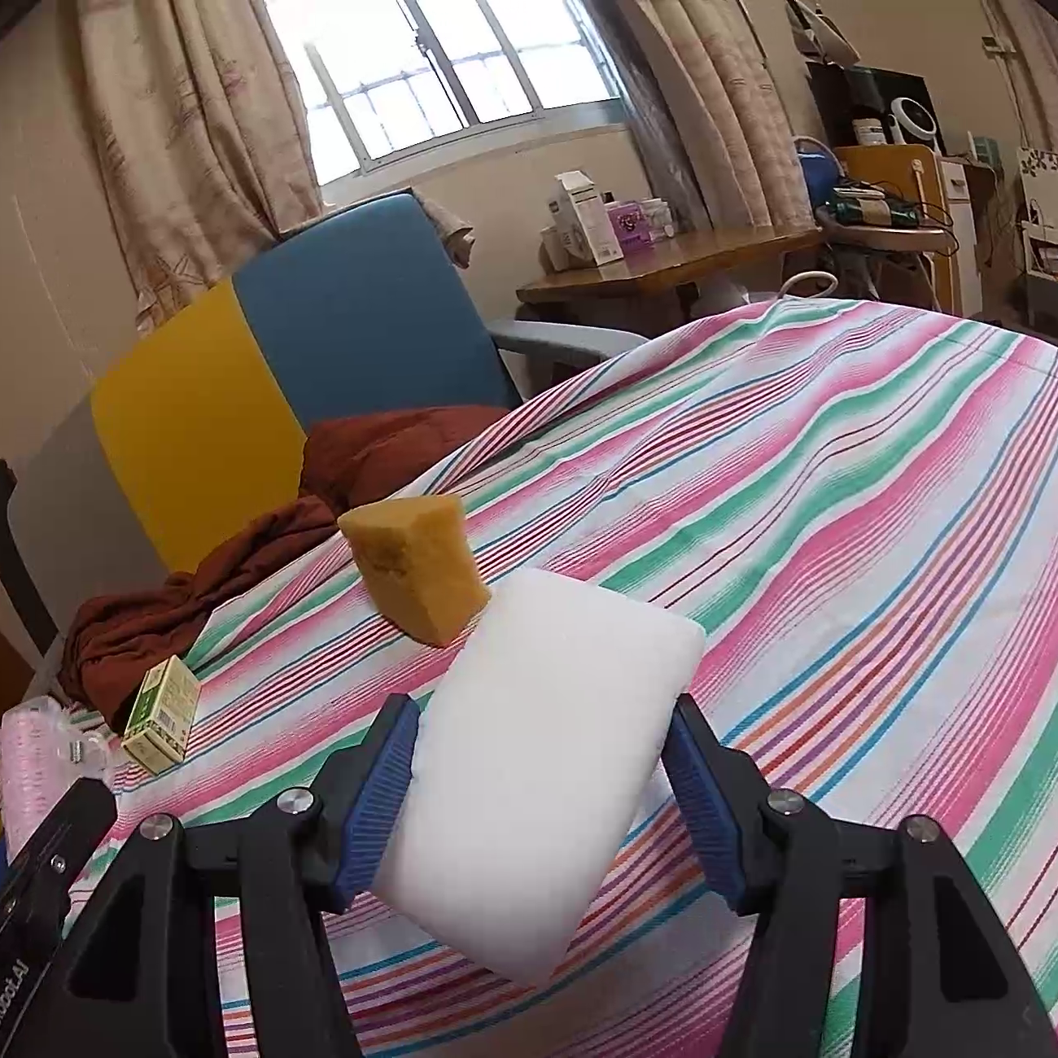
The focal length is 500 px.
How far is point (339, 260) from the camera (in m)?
0.726
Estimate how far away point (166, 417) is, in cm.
69.7
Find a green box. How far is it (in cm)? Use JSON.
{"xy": [163, 713], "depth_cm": 22.4}
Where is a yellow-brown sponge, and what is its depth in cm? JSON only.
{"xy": [420, 570], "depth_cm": 21.0}
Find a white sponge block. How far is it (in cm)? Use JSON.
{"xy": [542, 758], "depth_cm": 10.3}
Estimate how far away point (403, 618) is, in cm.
23.5
